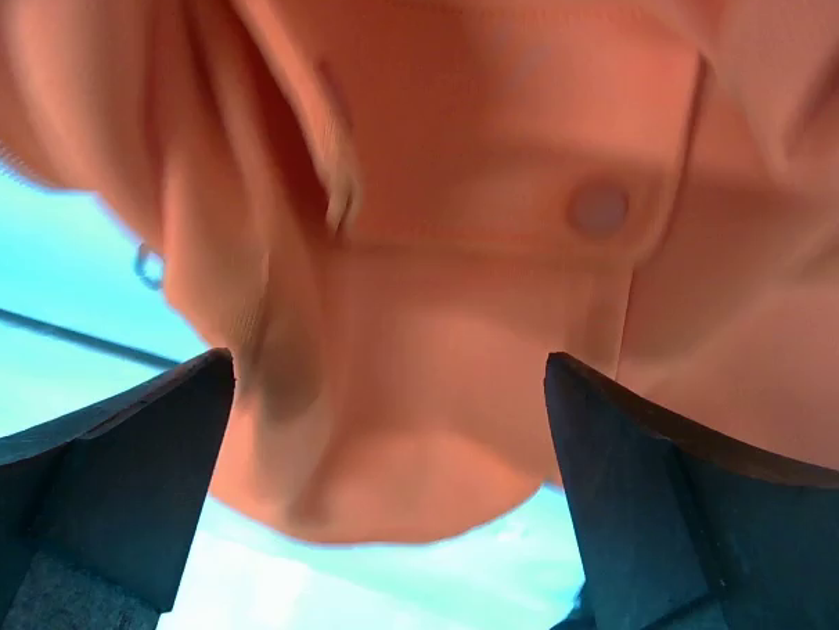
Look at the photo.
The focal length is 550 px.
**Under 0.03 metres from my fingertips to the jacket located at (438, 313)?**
No

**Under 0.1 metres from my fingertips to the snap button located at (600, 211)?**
Yes

